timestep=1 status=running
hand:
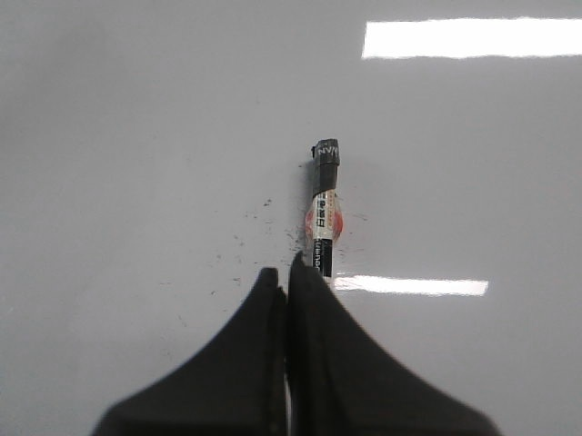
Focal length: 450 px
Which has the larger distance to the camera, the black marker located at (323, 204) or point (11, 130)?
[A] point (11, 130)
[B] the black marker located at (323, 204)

A

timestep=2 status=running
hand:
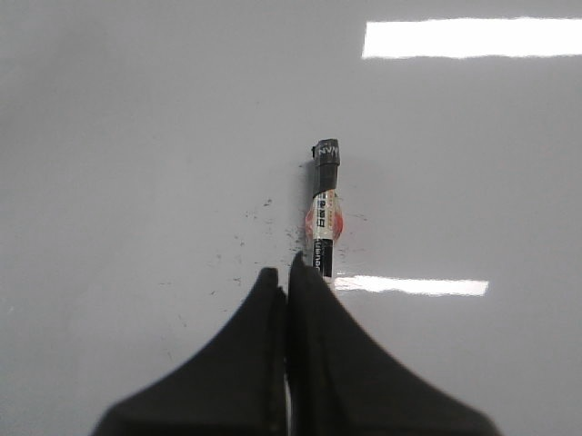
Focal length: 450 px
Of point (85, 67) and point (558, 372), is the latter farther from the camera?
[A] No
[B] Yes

A

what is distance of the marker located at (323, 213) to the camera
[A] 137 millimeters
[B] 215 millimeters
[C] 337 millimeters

C

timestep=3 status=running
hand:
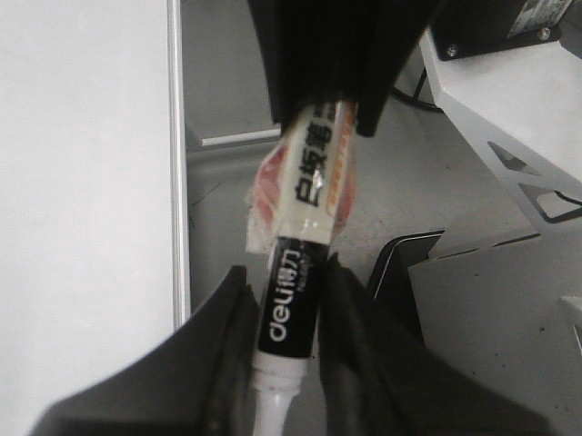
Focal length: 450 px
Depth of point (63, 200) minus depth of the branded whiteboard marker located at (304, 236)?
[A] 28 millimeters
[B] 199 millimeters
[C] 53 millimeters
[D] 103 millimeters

B

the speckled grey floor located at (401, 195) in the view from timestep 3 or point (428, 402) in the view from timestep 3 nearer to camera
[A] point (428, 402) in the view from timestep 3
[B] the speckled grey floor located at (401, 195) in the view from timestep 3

A

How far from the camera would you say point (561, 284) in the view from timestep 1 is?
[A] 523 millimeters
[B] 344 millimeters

B

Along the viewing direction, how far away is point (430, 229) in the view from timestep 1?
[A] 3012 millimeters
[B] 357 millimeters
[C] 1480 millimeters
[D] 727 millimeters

B

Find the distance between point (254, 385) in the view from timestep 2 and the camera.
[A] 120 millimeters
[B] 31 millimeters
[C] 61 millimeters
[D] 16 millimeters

C

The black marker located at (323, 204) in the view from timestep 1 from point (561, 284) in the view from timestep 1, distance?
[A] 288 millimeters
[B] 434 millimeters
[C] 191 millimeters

C

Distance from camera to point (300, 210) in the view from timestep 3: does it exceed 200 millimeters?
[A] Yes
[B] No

B

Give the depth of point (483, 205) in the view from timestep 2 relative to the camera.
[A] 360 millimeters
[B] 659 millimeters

A

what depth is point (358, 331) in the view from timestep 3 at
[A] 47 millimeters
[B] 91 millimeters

B

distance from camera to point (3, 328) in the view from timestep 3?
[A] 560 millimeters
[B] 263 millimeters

B

